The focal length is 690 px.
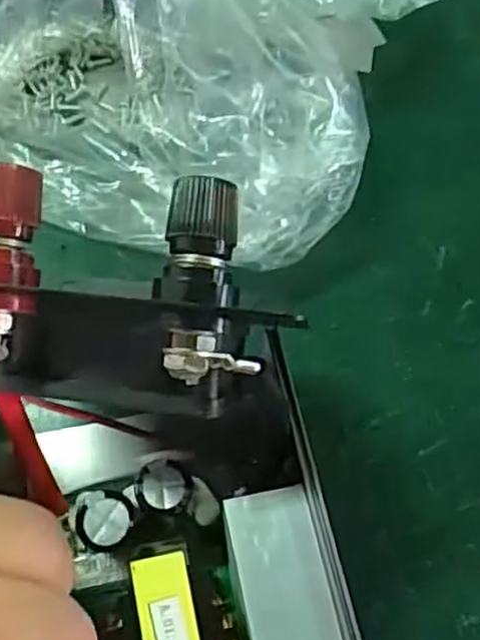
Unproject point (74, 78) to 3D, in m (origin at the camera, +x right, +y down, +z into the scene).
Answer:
(-0.078, -0.114, 0.326)

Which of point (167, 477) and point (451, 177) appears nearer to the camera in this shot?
point (167, 477)

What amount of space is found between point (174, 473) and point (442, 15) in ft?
0.899

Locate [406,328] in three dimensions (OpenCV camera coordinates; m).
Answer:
(0.068, 0.003, 0.284)

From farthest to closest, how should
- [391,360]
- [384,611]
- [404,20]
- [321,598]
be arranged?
1. [404,20]
2. [391,360]
3. [384,611]
4. [321,598]

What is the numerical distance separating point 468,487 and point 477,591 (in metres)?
0.036

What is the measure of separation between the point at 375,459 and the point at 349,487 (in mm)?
15

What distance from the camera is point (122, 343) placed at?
0.169 m

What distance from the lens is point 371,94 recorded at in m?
0.338

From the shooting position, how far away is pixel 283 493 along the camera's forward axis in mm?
195

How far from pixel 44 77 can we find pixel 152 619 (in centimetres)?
24.9

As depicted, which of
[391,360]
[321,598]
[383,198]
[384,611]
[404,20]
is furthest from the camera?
[404,20]

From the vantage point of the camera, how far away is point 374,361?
0.910 feet

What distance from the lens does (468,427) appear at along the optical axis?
0.268 meters

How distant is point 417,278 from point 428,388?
0.159ft

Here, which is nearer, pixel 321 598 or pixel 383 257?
pixel 321 598

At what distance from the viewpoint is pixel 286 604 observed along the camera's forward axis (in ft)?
0.606

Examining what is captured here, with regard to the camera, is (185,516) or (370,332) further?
(370,332)

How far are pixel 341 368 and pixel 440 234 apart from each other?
0.260 ft

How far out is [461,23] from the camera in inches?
13.97

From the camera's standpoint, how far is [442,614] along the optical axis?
0.239 meters

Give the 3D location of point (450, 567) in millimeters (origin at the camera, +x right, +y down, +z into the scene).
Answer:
(74, 87, 245)

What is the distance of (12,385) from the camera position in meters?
0.171
